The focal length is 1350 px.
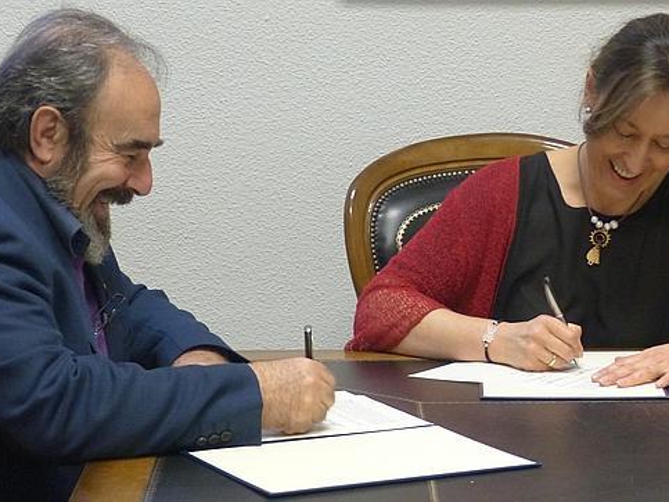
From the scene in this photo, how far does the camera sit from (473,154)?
8.89 ft

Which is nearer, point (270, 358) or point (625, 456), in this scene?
point (625, 456)

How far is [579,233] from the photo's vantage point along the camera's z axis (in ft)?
8.09

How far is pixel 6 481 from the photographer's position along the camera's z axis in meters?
1.66

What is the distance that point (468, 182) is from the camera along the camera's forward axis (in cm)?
250

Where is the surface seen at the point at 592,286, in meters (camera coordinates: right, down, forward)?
(0.47, 0.06, 2.45)

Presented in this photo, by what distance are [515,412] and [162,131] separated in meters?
1.48

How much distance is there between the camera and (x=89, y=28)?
71.3 inches

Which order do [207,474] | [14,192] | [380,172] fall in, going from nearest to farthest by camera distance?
1. [207,474]
2. [14,192]
3. [380,172]

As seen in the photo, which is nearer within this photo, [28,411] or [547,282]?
[28,411]

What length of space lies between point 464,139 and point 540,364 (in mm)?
810

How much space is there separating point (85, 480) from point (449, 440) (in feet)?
1.38

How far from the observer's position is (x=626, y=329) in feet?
7.93

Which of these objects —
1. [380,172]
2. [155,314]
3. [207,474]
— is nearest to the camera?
[207,474]

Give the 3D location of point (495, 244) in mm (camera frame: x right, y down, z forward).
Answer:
(295, -11, 2466)

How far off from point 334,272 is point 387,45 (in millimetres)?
521

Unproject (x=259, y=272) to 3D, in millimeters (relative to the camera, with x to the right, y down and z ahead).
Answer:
(-168, 48, 3037)

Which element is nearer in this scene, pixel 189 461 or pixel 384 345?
pixel 189 461

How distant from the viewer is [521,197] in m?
2.49

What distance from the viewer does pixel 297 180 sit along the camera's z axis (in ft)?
9.86

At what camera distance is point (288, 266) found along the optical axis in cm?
304

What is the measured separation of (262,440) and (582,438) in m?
0.38

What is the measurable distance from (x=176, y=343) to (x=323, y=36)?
1140 millimetres
